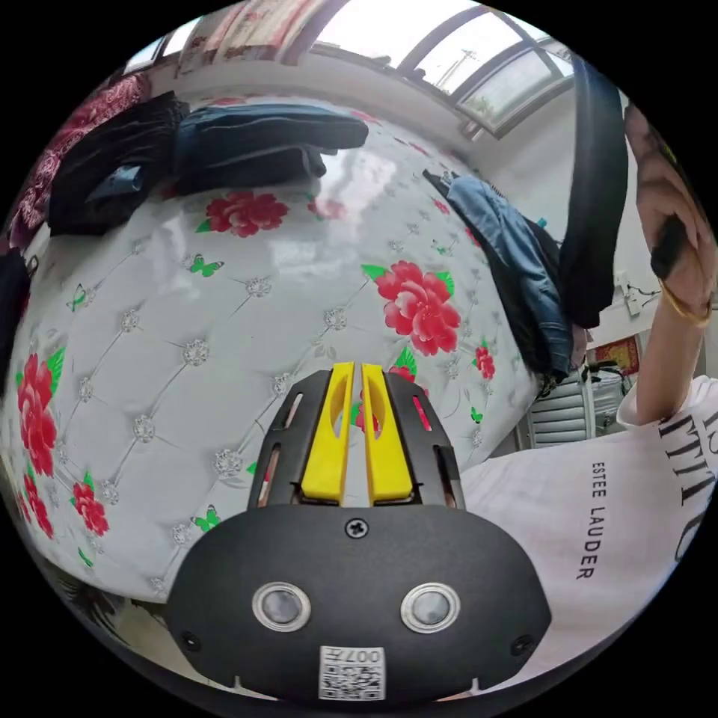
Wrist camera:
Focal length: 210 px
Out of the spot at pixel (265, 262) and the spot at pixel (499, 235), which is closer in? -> The spot at pixel (265, 262)
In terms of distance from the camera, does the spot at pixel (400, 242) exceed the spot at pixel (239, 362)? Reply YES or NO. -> YES
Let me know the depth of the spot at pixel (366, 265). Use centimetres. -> 33.7cm
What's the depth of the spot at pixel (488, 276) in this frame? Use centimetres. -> 53.8cm
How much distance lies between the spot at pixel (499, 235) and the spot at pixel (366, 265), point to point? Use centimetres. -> 56.9cm
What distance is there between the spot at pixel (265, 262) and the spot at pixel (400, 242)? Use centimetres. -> 28.0cm
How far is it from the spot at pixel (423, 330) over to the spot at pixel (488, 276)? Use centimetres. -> 39.2cm
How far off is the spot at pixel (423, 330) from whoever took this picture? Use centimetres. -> 35.3cm
